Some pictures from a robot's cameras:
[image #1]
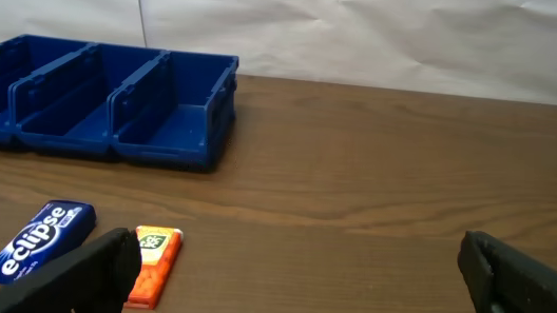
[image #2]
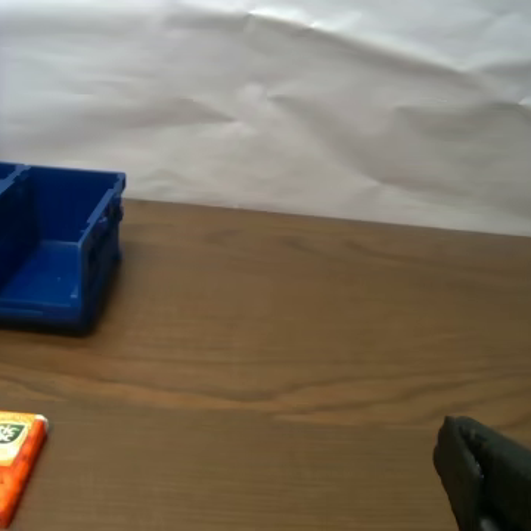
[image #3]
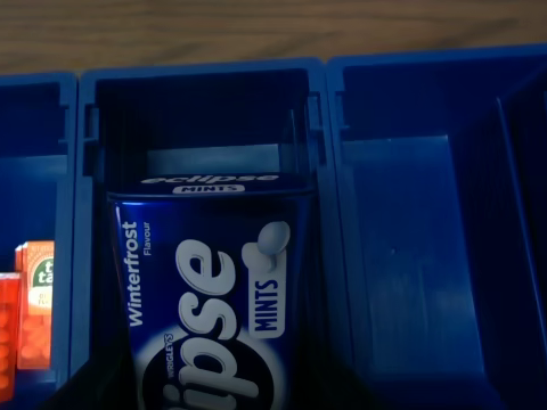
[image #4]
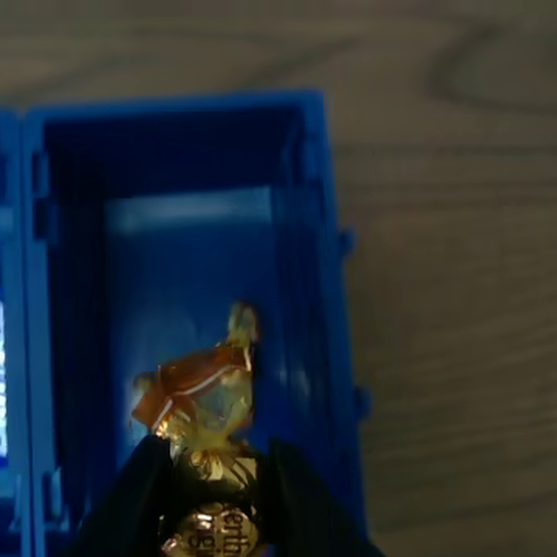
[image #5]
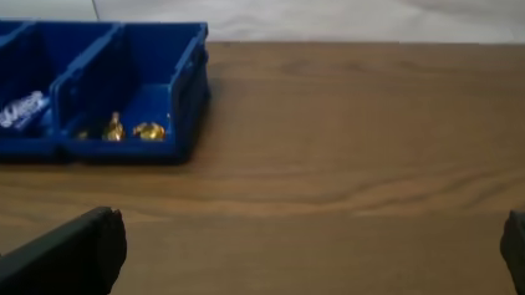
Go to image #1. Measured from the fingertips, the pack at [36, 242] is 251 mm away.
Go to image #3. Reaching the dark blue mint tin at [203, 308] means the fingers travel 4 mm left, 28 mm up and 24 mm back.
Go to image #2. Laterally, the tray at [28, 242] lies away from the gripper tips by 188 mm left.
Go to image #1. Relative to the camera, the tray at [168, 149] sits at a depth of 353 mm.
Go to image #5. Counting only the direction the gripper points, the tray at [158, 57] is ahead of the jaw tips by 358 mm.
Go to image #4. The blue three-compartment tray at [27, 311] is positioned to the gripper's left.
